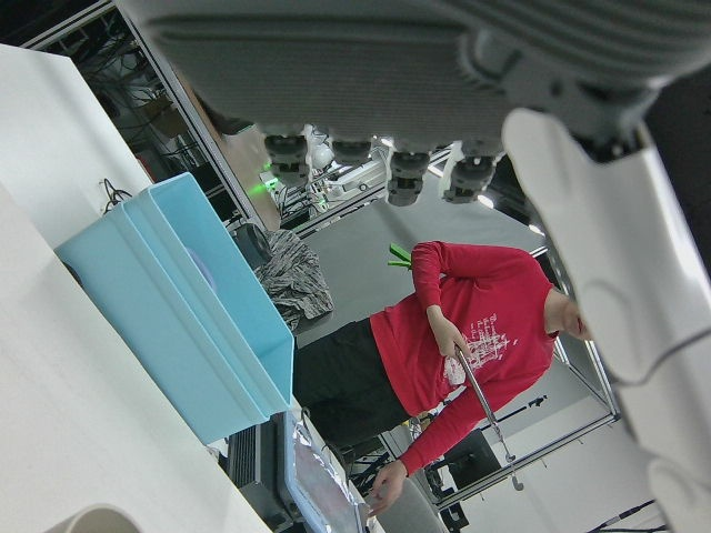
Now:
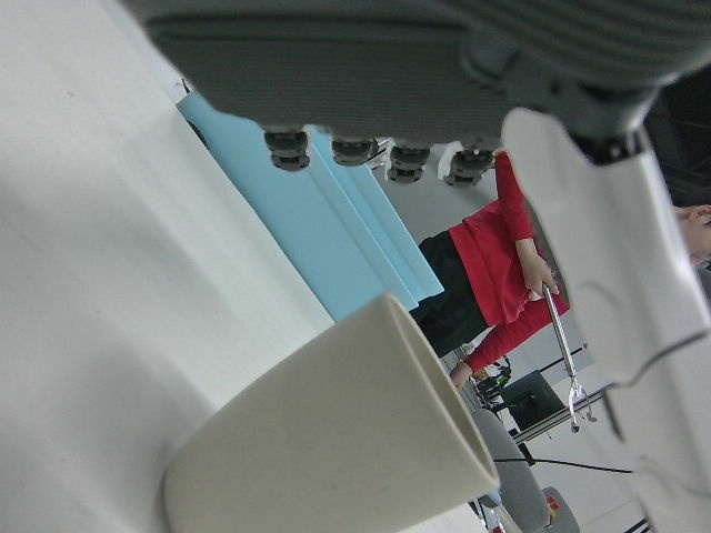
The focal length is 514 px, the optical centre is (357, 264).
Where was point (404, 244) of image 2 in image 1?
[255, 369]
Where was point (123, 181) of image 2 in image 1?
out of view
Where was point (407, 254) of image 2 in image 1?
[257, 377]
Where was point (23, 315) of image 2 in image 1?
out of view
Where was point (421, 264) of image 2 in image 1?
[270, 385]
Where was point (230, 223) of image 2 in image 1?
[82, 362]
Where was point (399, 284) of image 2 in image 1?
[249, 402]
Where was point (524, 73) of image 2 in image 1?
on the gripper
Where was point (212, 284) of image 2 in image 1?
[35, 437]
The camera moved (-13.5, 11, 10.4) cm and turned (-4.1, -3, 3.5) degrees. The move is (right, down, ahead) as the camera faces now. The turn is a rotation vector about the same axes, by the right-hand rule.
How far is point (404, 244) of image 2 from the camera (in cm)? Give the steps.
In image 1: (255, 369)
Lens distortion: small
Without the rotation = (255, 369) rotated by (4.1, 3, -3.5) degrees = (289, 336)
Parallax in x = 289 − 404 = -115 px
Pixels from centre = 289 − 357 = -68 px
Depth = (focal length × move right − pixels from centre × move ahead) ÷ parallax = (514 × (-13.5) − (-68) × 10.4) ÷ (-115) = (-6939 − (-707.2)) ÷ (-115) = -6231.8 ÷ (-115) = 54.2 cm
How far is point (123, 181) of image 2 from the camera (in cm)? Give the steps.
In image 1: out of view, so can't triangulate
Depth by eye ≈ 29.5 cm
